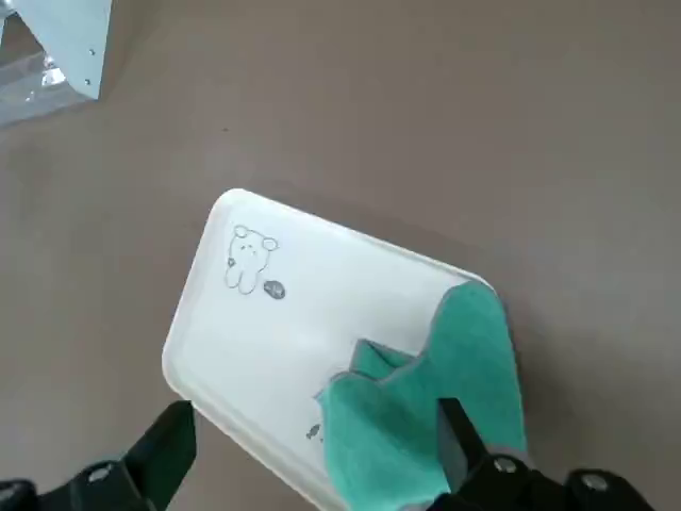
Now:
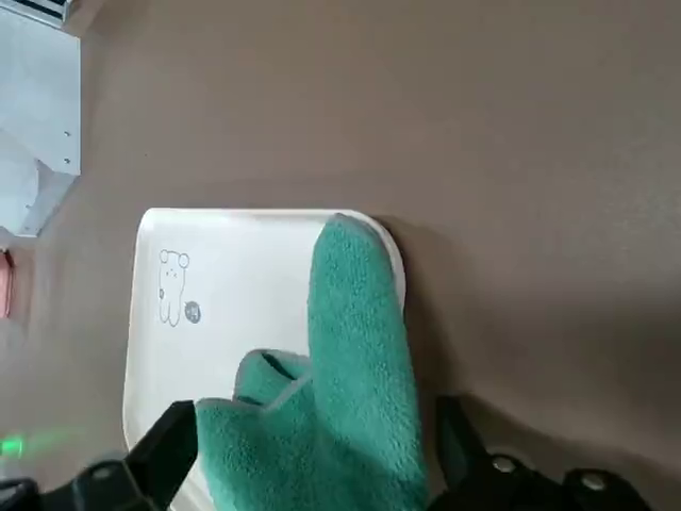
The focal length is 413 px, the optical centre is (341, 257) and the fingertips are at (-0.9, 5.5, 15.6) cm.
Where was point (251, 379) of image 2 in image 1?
[363, 360]
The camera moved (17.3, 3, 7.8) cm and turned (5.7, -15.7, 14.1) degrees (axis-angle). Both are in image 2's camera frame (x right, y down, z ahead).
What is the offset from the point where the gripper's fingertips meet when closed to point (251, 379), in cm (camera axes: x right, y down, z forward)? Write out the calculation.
Match in image 1: (363, 360)
Lens distortion: small
Corrected for the turn = (363, 360) rotated by (-5.7, 15.7, -14.1) degrees = (516, 389)
Disparity in x = 516 - 251 = 265 px
Pixels from centre = 516 - 341 = 175 px
Depth = (focal length * move right - pixels from centre * move ahead) / disparity = (413 * 17.3 - 175 * 7.8) / 265 = (7144.9 - 1365) / 265 = 5779.9 / 265 = 21.8 cm
Right of the camera = (x - centre x) * depth / focal length = (251 - 341) * 21.8 / 413 = -4.8 cm
Down from the camera = (y - centre y) * depth / focal length = (379 - 257) * 21.8 / 413 = 6.4 cm
From the fingertips = (right, down, depth) - fingertips = (-4.8, 6.4, 21.8) - (-0.9, 5.5, 15.6) = (-3.9, 0.9, 6.2) cm
Would closing now pinch that exact spot? no
